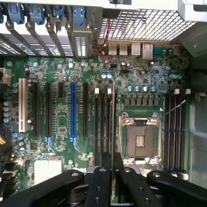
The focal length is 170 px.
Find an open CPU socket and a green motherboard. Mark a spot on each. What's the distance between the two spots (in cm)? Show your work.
Open CPU socket: at (139, 140), depth ~ 29.7 cm
Green motherboard: at (63, 125), depth ~ 28.9 cm
Difference across the image ~ 13.3 cm
Depth difference = 29.7 - 28.9 = 0.8 cm
Distance = sqrt(difference across the image**2 + depth difference**2) = sqrt(13.3**2 + 0.8**2) = 13.3 cm
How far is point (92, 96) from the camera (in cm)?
29.1
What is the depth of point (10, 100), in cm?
28.1
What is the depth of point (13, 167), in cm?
28.3
